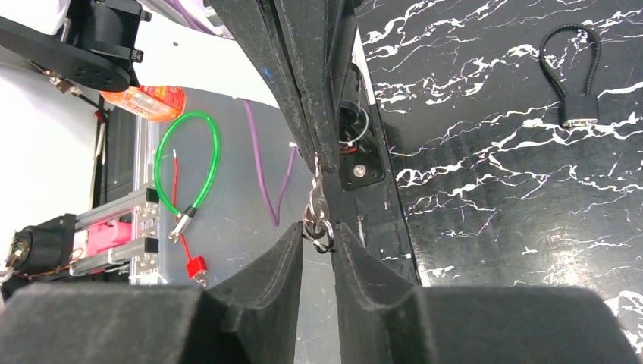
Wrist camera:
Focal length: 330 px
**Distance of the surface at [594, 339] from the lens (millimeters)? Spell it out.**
thirty-one millimetres

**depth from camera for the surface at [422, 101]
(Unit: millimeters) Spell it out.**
four hundred eighty-six millimetres

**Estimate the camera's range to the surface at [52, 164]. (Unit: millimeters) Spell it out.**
one thousand nine hundred seventy-four millimetres

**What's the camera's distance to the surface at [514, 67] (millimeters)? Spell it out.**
four hundred thirty-seven millimetres

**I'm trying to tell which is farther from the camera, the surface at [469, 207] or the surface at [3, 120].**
the surface at [3, 120]

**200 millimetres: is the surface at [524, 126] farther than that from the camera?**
yes

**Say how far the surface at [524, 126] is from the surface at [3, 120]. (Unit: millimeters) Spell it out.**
two thousand four hundred thirty-six millimetres

